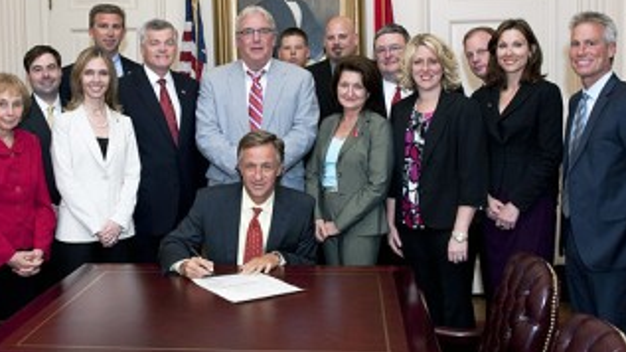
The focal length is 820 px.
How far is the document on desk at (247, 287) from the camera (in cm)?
250.8
